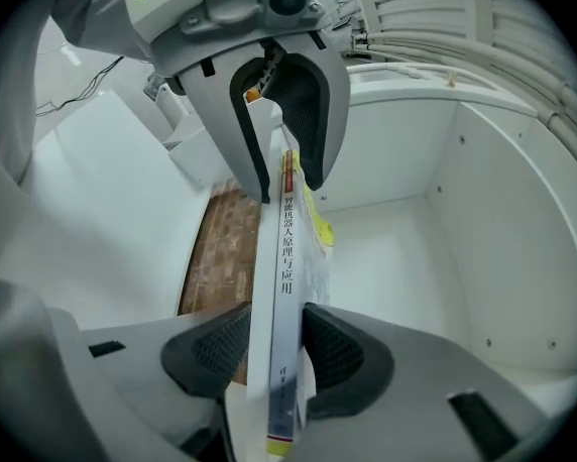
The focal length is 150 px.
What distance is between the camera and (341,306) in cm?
27.8

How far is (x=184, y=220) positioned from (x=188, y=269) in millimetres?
213

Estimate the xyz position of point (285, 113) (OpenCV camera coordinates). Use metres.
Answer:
(-0.001, -0.102, 0.112)

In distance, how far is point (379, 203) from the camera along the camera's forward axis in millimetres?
353

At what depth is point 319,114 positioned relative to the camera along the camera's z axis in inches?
3.42

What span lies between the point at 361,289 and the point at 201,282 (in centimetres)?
53.4

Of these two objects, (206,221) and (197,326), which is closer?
(197,326)

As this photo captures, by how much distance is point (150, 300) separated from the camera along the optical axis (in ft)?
1.178

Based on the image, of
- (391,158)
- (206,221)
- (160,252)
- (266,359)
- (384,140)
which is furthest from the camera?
(206,221)

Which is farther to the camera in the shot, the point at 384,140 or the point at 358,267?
the point at 358,267

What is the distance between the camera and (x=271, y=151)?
17.1 cm

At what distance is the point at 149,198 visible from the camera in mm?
408

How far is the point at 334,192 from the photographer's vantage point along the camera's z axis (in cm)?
33.6

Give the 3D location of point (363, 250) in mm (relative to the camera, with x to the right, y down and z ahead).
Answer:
(165, 44, 315)

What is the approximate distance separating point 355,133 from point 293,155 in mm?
135

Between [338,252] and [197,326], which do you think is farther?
[338,252]

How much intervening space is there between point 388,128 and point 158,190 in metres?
0.695

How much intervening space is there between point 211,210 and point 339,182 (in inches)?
25.18

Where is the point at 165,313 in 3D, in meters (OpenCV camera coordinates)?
(-0.411, 0.285, 0.390)

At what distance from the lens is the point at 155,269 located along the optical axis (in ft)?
1.301

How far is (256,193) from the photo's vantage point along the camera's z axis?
100 millimetres

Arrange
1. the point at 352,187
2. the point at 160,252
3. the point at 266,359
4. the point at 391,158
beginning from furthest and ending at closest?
the point at 160,252 > the point at 352,187 > the point at 391,158 > the point at 266,359

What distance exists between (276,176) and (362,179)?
0.233 m
